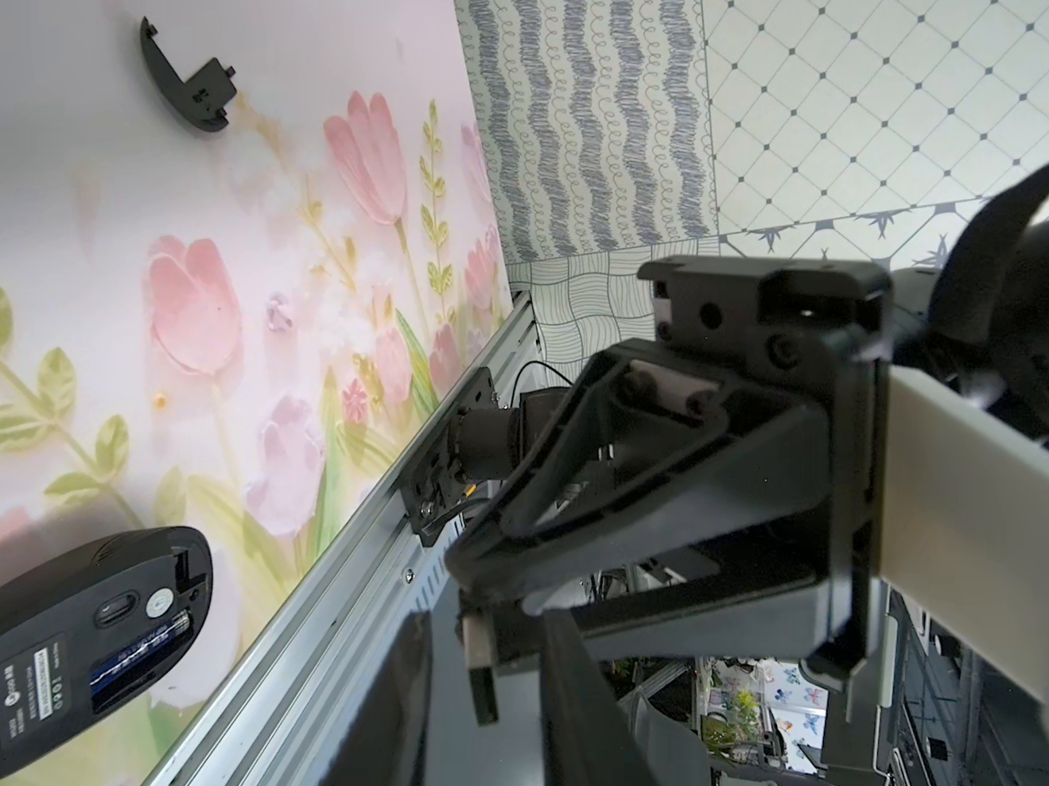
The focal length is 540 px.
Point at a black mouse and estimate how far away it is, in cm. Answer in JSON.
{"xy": [65, 656], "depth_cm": 18.5}
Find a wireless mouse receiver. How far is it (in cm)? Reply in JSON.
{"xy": [482, 656], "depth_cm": 10.3}
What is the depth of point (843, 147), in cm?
60.2
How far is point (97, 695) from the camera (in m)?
0.196
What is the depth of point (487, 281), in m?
0.647
